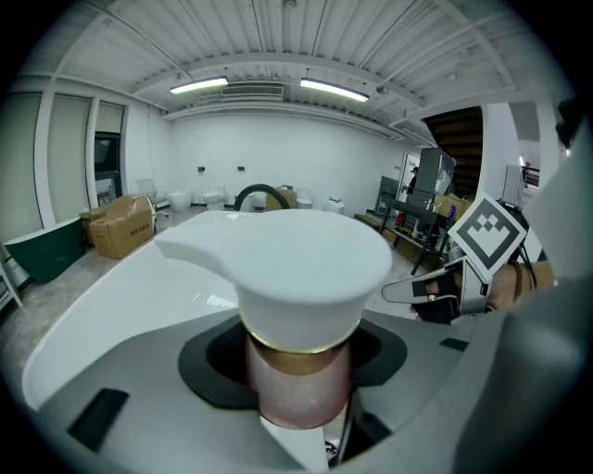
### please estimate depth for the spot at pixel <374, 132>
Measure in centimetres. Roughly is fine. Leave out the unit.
284

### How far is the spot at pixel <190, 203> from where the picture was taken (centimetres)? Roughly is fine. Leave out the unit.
327

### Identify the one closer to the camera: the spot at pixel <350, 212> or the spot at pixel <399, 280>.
spot at pixel <399, 280>

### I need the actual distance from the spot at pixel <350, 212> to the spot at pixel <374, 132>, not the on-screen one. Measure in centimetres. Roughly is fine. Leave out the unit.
232

